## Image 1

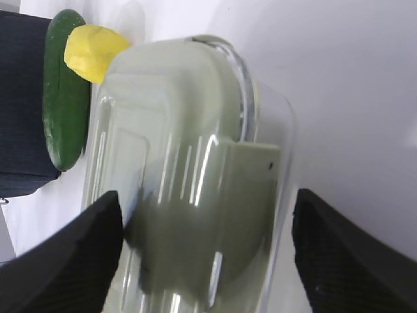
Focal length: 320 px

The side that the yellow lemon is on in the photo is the left.
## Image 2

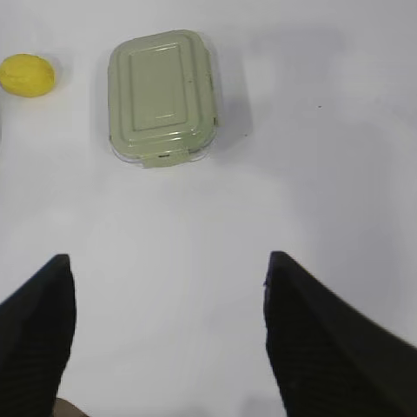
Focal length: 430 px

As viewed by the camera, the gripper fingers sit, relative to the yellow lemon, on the right.
